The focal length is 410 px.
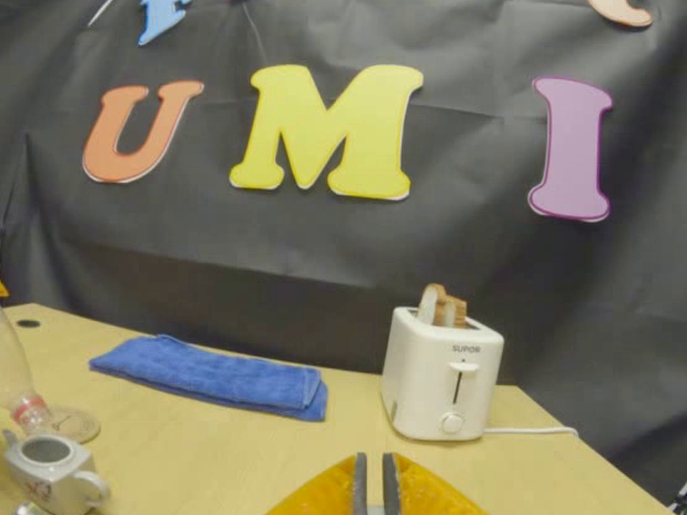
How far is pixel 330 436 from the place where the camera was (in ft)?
1.456

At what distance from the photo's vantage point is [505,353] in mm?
670

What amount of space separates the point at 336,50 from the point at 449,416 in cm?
82.5

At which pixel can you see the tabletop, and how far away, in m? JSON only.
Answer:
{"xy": [227, 483], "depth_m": 0.305}

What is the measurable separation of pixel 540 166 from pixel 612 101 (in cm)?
23.7

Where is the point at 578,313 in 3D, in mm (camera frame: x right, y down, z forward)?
(421, 109, 615)

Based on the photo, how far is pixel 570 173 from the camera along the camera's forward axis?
1.996 ft

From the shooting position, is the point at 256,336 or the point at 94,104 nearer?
the point at 256,336

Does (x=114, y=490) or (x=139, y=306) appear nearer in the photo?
(x=114, y=490)

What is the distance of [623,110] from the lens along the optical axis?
22.73 inches

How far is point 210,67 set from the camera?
831 millimetres

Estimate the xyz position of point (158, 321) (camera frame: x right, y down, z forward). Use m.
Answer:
(-0.402, 0.150, 0.783)

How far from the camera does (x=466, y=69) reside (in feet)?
2.267

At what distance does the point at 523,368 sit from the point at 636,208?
1.338ft

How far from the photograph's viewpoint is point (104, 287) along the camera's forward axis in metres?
0.815

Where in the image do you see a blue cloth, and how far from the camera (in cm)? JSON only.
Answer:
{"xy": [216, 376], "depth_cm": 55.0}

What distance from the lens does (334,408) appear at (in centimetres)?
54.0

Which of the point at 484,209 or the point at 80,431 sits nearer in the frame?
the point at 80,431

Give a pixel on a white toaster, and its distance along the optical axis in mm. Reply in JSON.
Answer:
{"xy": [440, 372], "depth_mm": 441}

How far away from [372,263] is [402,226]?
3.63 inches
